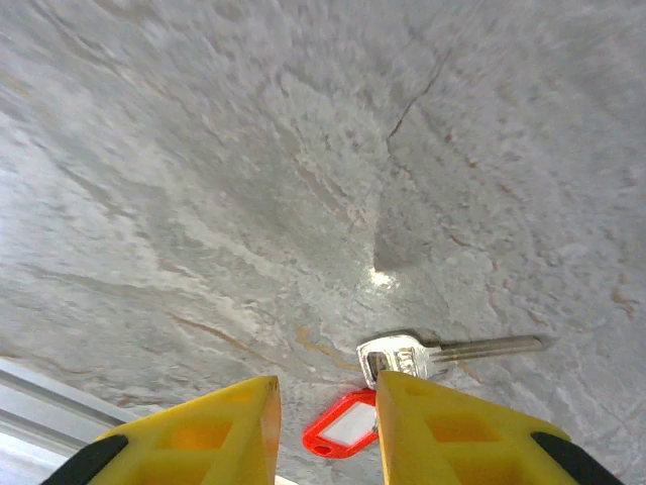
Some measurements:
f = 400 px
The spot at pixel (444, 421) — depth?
Somewhere near 7.2 cm.
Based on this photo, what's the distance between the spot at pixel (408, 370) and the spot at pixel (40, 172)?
Estimated: 11.8 cm.
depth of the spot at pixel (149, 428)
Roughly 6.7 cm from the viewpoint.
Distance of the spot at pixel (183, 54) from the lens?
The spot at pixel (183, 54) sits about 8.1 cm away.
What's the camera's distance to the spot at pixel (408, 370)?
It's 12.5 cm away.
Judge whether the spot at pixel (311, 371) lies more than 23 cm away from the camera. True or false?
false
